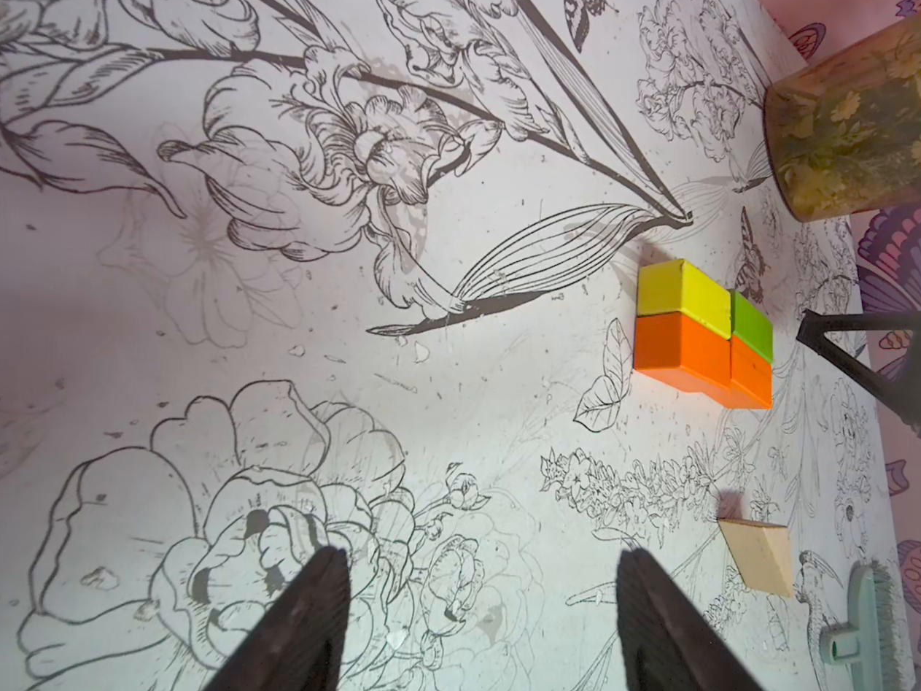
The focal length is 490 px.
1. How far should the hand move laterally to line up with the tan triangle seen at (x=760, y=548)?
Right: 17.4 cm
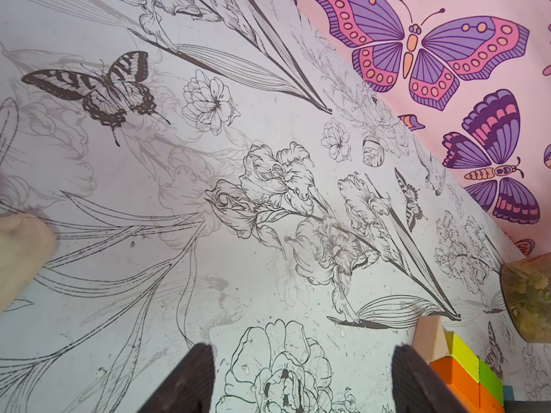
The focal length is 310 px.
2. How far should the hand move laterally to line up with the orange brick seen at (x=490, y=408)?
Right: 22.1 cm
